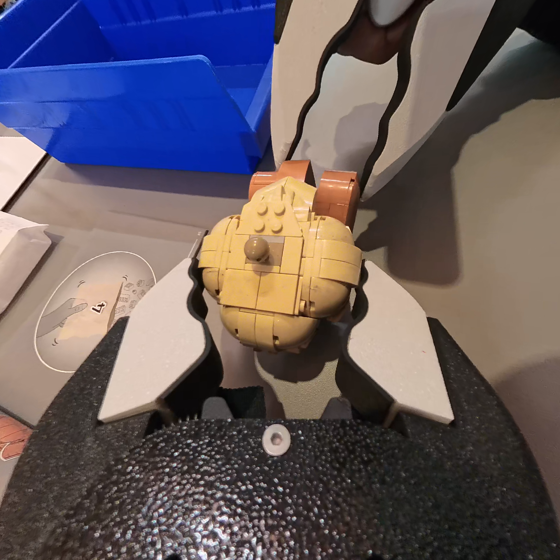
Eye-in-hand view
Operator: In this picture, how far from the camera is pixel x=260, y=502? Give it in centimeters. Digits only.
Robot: 4.1
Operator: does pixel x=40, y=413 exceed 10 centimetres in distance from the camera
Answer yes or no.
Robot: Yes
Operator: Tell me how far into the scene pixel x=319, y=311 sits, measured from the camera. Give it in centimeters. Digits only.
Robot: 9.8
